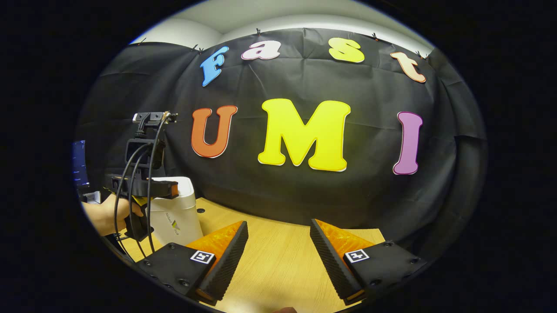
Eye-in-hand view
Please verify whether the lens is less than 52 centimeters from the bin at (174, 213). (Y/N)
Y
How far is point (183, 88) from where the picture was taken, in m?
0.853 meters
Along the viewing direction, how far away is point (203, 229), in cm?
51.4 centimeters
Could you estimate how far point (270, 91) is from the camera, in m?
0.603 meters
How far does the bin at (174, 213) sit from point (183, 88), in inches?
46.6 inches
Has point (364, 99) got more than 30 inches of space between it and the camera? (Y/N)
N
